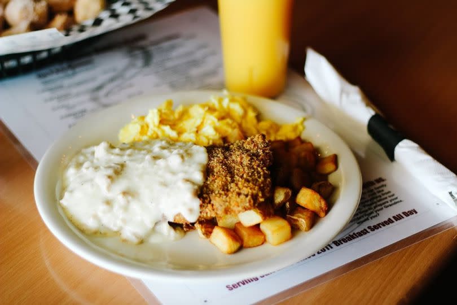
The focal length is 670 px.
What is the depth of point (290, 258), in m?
0.543
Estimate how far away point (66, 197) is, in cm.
59.5
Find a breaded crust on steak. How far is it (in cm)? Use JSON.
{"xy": [237, 177], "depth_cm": 59.1}
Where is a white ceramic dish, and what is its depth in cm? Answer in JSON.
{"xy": [192, 247], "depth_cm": 58.3}
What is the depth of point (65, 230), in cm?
56.5
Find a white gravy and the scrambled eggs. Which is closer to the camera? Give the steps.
White gravy: at (133, 187), depth ≈ 59.2 cm
Scrambled eggs: at (206, 123), depth ≈ 68.2 cm
Depths: 59.2 < 68.2
Answer: white gravy
